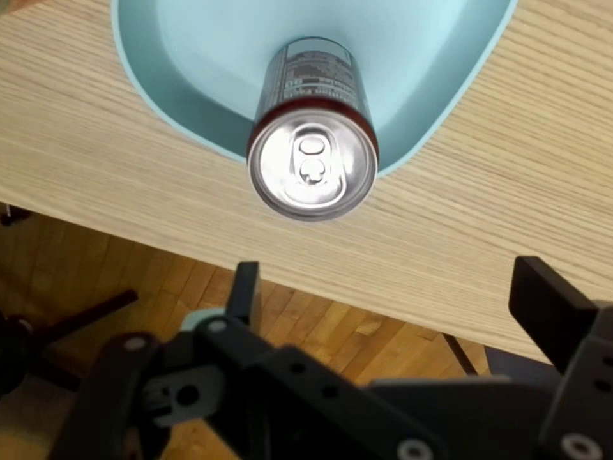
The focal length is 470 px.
Depth estimate for the can at pixel 311,163, please. No need to be exact. Tell me briefly.
=> Roughly 19 cm from the viewpoint.
What's the depth to the spot at pixel 435,32? No need to be exact. Tell me briefly.
=> 26 cm.
What's the camera's distance to the spot at pixel 422,275? No need to be exact. Tell me briefly.
=> Depth: 36 cm.
Kindly provide the distance between the can at pixel 311,163 and the spot at pixel 22,239. No need to be exact. Tell me briefly.
=> Straight line: 135 cm.
How far does the camera sit from the spot at pixel 22,239? No need to be exact. Tell me briefly.
=> The spot at pixel 22,239 sits about 128 cm away.
What's the camera depth reading for the spot at pixel 379,363? No need to be exact. Tell me briefly.
=> The depth is 150 cm.
